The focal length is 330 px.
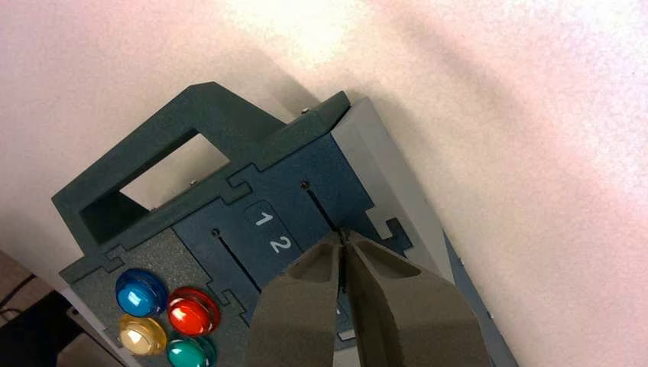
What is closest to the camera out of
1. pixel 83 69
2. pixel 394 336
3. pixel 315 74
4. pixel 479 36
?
pixel 394 336

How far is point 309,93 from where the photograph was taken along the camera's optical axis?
0.715ft

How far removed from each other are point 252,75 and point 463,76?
135 mm

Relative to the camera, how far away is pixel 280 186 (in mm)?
147

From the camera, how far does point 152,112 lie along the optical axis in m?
0.247

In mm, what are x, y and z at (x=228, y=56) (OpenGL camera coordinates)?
(-64, 85, -220)

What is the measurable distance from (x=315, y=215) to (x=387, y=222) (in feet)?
0.106

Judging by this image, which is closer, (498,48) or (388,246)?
(388,246)

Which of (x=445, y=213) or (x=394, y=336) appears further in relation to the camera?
(x=445, y=213)

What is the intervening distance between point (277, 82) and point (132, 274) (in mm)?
148

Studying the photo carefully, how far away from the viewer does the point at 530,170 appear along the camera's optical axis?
20.7 centimetres

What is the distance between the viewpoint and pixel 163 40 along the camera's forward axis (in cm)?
22.4

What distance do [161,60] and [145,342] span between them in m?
0.188

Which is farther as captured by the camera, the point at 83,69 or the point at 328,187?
the point at 83,69

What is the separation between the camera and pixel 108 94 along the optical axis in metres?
0.249

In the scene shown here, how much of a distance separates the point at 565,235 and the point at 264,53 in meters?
0.236

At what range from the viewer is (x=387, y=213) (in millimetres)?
142

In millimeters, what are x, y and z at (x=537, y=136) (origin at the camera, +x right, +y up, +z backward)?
(133, 28, -199)

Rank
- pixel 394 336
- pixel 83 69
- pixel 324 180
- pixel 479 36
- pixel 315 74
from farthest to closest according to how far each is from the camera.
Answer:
1. pixel 83 69
2. pixel 315 74
3. pixel 479 36
4. pixel 324 180
5. pixel 394 336

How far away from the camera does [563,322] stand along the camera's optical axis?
0.242 metres

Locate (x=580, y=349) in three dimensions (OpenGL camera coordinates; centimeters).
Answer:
(19.8, -13.0, -24.8)

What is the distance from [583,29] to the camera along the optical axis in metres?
0.175

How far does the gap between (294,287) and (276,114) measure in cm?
16.6
